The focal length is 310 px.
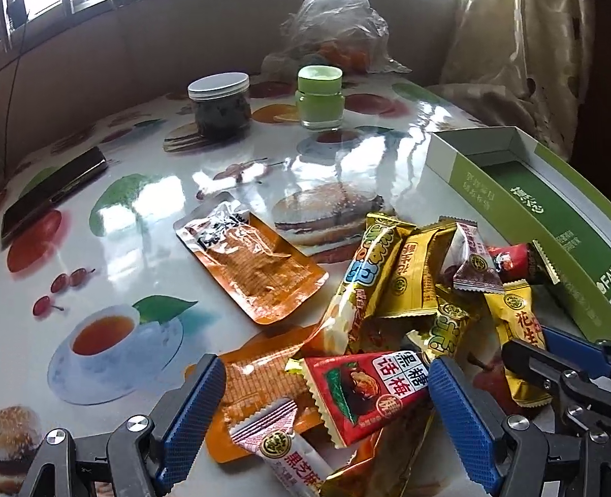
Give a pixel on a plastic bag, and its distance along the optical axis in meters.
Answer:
[336, 27], 0.402 meters

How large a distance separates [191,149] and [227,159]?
2.18 inches

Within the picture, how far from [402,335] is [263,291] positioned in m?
0.09

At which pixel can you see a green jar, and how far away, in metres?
(319, 95), 0.306 metres

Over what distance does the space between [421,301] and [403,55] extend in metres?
0.69

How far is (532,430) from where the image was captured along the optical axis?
5.5 centimetres

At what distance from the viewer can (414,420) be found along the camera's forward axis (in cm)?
10.6

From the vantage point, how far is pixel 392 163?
0.936 ft

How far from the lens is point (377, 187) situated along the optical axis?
0.26 metres

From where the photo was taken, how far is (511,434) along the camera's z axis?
56 mm

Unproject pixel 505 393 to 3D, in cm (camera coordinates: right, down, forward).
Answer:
(11.4, 8.1, 13.7)

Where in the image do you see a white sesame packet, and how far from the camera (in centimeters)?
(291, 459), 10.7 centimeters

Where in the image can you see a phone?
(55,189)

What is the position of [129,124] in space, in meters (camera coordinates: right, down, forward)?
(-0.266, -0.192, 0.391)

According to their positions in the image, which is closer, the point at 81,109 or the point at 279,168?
the point at 279,168

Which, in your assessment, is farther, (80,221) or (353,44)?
(353,44)

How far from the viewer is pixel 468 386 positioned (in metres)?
0.08

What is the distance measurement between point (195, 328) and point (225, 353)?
1.16 inches

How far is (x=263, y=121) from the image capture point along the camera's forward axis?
35.3 centimetres

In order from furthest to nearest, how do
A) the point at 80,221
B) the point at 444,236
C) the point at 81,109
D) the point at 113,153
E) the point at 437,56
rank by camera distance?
the point at 437,56 → the point at 81,109 → the point at 113,153 → the point at 80,221 → the point at 444,236

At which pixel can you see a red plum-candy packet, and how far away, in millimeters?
(367, 393), 104 millimeters

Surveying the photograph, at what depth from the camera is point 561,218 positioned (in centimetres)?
23.2

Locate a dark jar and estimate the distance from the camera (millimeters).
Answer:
[220,105], 308 millimeters
